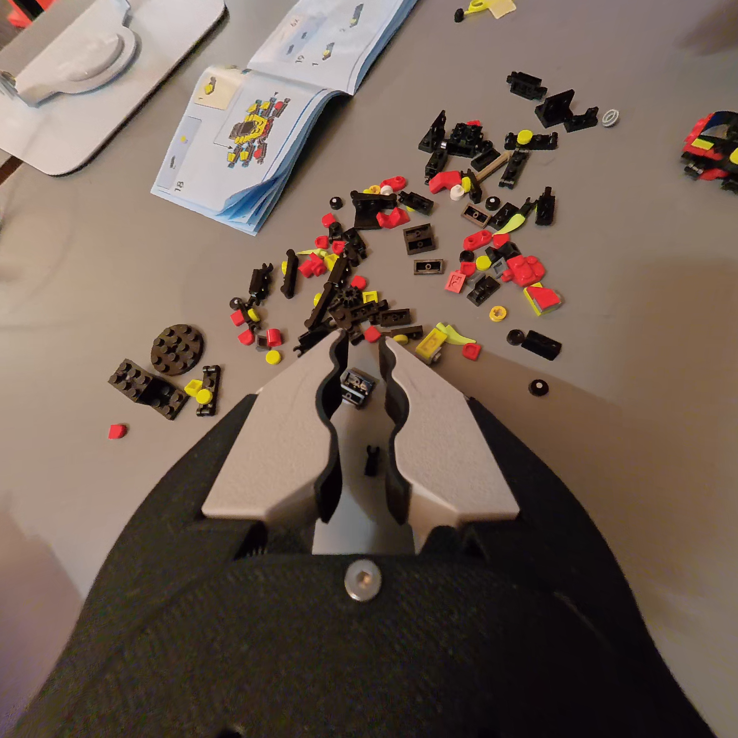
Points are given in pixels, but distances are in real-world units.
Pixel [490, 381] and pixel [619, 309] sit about 7.2 centimetres from each other.
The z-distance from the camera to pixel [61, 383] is 19.3 centimetres.
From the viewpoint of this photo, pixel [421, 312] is 16.8 centimetres away.
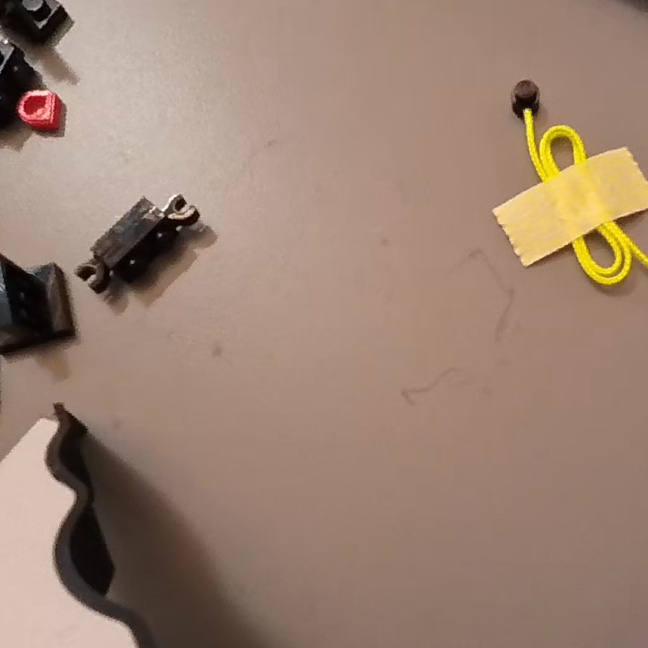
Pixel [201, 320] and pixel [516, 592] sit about 8.8 centimetres from each other.
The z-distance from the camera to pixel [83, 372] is 15.7 centimetres.
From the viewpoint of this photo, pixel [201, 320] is 15.6 centimetres away.
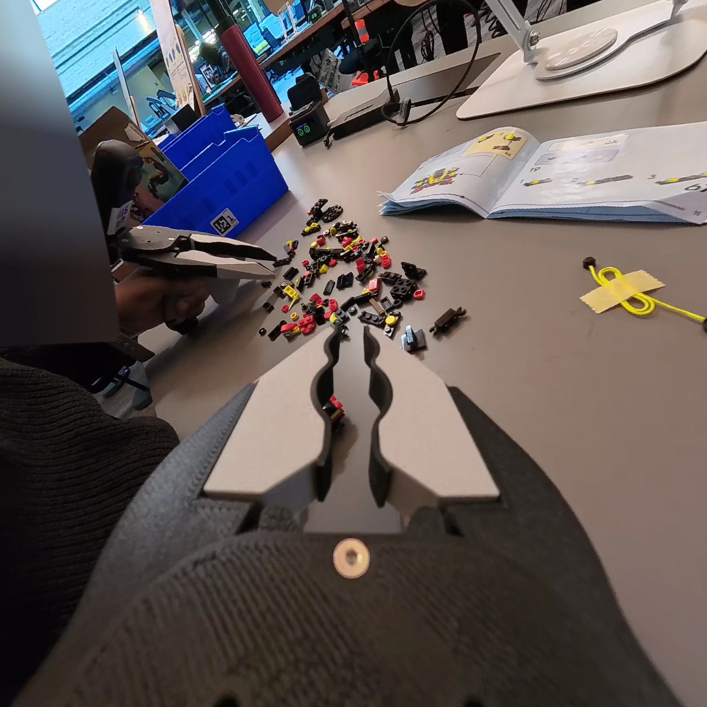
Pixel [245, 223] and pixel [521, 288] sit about 48.9 centimetres from each other.
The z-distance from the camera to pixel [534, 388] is 16.3 centimetres.
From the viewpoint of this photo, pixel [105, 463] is 22.3 centimetres away.
